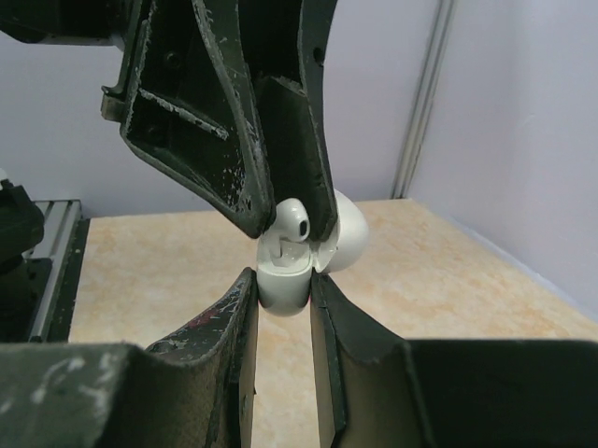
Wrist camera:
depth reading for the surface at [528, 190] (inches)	25.6
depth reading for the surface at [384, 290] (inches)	21.8
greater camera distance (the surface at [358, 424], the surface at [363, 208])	surface at [363, 208]
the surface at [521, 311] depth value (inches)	21.7
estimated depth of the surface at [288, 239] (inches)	5.2
